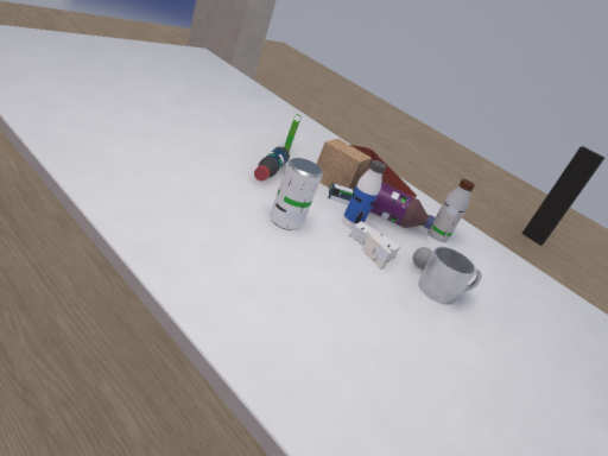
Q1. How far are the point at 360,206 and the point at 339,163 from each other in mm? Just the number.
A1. 164

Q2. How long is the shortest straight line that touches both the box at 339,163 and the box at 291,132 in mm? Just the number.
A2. 84

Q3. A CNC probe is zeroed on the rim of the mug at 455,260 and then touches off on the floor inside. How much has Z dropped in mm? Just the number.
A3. 65

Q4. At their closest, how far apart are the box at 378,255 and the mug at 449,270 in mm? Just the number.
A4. 65

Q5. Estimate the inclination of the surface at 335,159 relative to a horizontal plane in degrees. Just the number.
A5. 90

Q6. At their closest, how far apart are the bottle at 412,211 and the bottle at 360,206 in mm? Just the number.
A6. 45

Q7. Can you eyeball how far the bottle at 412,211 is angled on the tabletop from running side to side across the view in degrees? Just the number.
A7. 19

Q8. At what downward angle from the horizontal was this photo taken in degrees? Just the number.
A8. 29

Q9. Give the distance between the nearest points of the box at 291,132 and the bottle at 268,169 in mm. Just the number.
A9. 39

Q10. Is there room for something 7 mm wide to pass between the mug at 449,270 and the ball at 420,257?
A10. yes

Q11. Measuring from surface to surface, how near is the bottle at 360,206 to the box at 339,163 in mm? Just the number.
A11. 87

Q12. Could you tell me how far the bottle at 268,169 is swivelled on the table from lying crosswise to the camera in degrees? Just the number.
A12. 74

